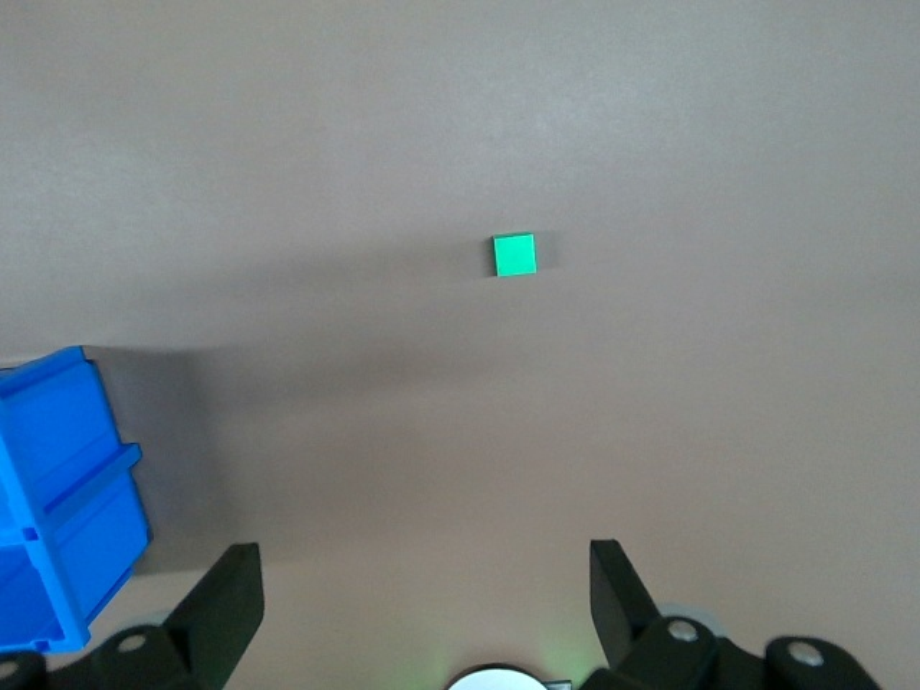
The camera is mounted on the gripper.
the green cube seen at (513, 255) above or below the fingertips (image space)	above
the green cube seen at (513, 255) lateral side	right
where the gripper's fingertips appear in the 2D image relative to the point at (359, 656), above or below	above
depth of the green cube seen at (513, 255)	508 millimetres
